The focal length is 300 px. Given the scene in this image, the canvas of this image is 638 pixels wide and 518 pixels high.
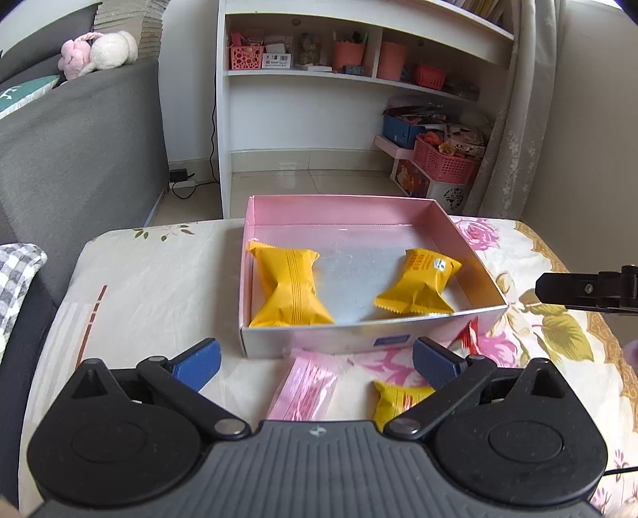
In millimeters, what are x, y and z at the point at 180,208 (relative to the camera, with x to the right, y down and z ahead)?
(-466, -213, 926)

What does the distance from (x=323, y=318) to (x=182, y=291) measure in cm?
15.2

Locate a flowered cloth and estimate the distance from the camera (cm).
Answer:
(558, 326), 29.4 cm

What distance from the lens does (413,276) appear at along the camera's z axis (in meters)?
0.268

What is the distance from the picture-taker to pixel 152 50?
637 mm

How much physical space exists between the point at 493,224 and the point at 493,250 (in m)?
0.092

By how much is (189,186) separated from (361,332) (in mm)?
1029

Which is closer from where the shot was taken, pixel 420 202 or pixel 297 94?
pixel 420 202

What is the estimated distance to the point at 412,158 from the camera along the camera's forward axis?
1.056m

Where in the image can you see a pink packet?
[305,392]

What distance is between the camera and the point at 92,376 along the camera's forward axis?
72 millimetres

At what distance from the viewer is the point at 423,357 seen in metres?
0.121

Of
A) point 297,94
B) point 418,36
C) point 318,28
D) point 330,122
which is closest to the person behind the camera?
point 418,36

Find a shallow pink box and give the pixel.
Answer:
(471,243)

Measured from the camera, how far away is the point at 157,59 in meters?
0.718

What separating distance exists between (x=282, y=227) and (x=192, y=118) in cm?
85.7

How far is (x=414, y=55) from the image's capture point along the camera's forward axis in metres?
0.906

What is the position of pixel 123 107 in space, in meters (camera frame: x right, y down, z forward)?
(-0.469, -0.400, 0.529)

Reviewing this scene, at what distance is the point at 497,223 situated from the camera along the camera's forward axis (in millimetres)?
469
